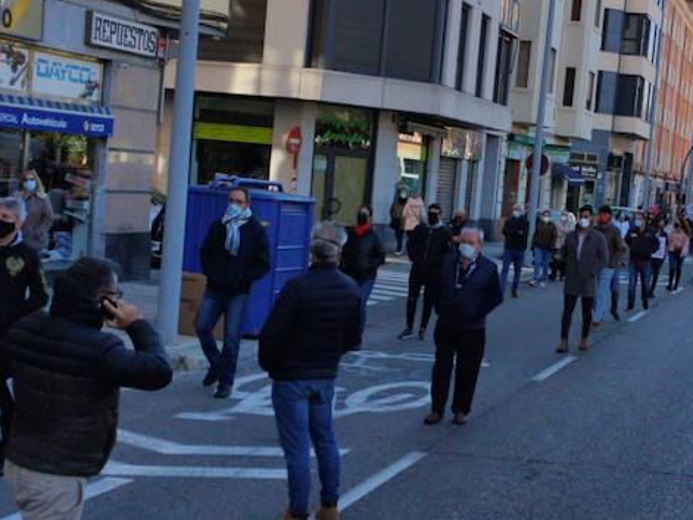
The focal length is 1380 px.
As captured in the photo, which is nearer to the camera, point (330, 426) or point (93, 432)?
point (93, 432)

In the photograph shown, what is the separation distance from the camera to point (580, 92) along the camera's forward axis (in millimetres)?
56918

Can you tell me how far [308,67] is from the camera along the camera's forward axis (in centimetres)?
3460

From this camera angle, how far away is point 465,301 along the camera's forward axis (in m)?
11.4

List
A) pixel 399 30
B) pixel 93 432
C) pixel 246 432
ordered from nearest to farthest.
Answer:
pixel 93 432 < pixel 246 432 < pixel 399 30

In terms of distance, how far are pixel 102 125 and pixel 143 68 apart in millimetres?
1742

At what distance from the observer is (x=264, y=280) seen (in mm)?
16002

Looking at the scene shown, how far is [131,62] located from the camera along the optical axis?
22.1 m

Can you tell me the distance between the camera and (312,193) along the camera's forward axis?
36.0 m

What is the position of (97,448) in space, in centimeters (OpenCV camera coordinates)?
(-95, 73, 544)

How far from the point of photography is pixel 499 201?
159ft

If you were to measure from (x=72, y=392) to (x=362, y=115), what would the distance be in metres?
30.9

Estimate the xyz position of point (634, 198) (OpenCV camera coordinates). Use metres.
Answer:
(15.82, -3.40, 74.48)

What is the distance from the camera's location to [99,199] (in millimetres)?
21595

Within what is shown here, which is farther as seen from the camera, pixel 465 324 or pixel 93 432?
pixel 465 324

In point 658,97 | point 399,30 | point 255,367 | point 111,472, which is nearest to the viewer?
point 111,472

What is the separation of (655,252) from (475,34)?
14.0 m

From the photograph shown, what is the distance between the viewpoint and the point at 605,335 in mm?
19840

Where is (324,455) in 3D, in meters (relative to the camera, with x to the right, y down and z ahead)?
(-0.12, 1.13, 8.00)

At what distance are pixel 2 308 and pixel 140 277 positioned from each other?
1375 cm

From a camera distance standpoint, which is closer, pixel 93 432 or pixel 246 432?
pixel 93 432

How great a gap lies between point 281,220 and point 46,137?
18.5 feet

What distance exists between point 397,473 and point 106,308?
4456 mm
